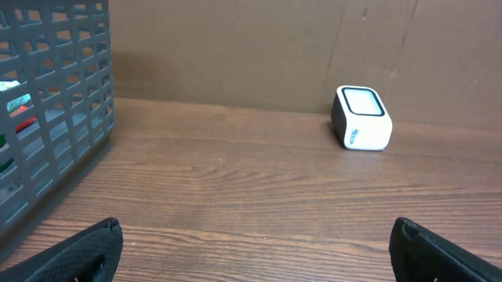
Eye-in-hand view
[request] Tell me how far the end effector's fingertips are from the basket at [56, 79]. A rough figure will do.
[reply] about 282 mm
